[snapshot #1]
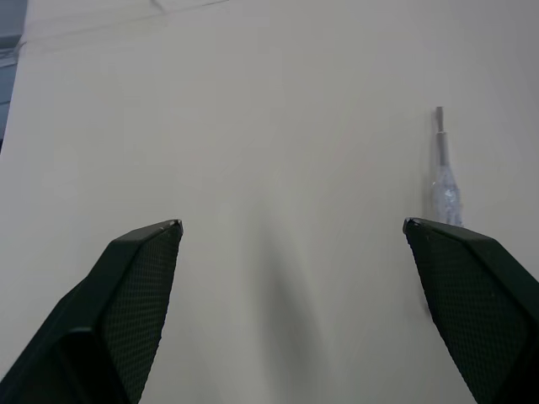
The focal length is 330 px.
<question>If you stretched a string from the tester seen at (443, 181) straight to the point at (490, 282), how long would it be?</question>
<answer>Around 0.141 metres, point to point.</answer>
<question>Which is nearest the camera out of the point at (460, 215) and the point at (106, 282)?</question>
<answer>the point at (106, 282)</answer>
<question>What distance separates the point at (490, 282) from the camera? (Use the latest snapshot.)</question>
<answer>0.063 metres.</answer>
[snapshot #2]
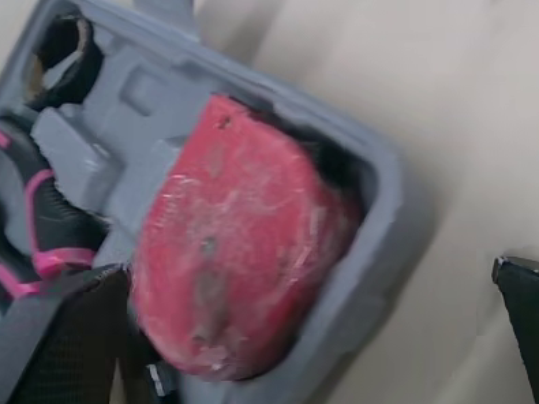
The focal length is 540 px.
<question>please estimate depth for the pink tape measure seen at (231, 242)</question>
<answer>That's 0.113 metres.</answer>
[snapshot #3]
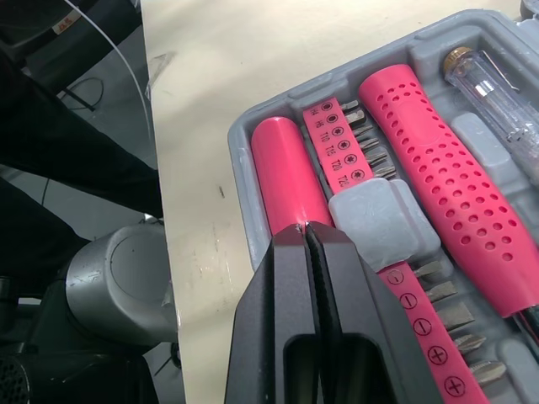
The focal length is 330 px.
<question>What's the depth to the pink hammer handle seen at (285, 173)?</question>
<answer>Approximately 0.128 metres.</answer>
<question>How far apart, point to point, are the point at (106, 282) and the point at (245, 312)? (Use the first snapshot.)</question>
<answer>Looks like 0.117 metres.</answer>
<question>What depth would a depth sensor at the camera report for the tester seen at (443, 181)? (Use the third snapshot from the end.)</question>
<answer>0.189 metres from the camera.</answer>
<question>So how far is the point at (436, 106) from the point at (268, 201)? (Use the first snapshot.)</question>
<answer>Looks like 0.126 metres.</answer>
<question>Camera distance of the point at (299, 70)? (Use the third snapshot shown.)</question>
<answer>About 0.188 metres.</answer>
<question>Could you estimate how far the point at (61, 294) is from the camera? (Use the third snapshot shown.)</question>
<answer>It's roughly 0.242 metres from the lens.</answer>
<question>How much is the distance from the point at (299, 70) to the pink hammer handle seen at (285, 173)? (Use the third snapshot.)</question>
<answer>Looks like 0.088 metres.</answer>
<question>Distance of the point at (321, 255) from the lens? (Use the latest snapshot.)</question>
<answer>It's 0.079 metres away.</answer>
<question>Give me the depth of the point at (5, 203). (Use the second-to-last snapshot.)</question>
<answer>Its depth is about 0.228 metres.</answer>
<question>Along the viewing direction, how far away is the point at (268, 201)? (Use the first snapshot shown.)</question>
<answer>Estimated at 0.198 metres.</answer>
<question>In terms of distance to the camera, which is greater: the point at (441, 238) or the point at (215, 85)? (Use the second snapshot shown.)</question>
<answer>The point at (215, 85) sits farther back.</answer>
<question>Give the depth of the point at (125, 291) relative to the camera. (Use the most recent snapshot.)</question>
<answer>It's 0.229 metres away.</answer>
